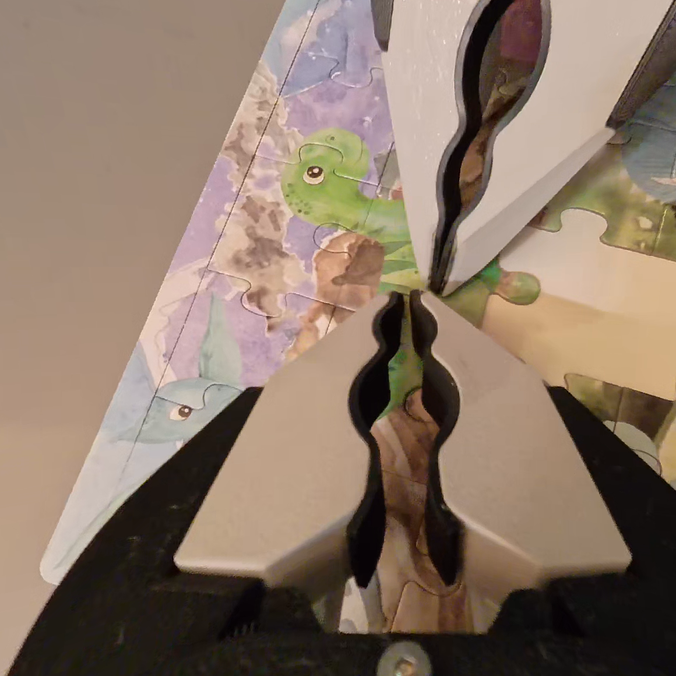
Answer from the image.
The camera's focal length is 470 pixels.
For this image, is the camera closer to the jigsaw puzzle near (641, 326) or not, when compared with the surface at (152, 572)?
nope

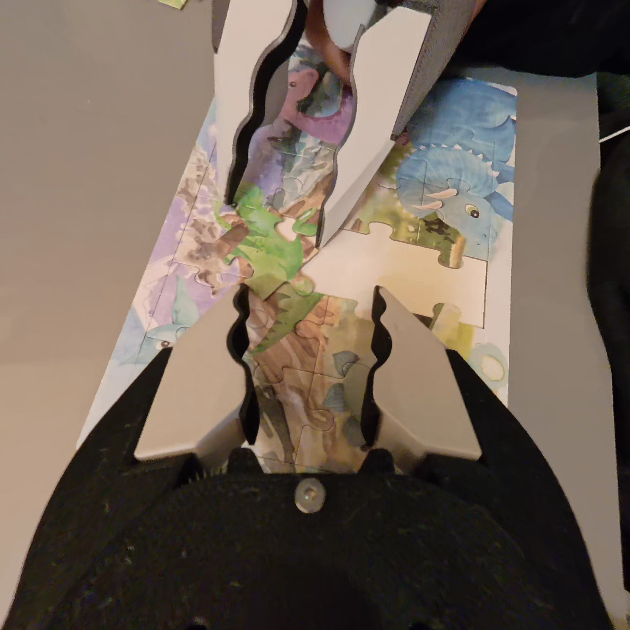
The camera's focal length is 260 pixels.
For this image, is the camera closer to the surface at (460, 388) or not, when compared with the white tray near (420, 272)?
yep

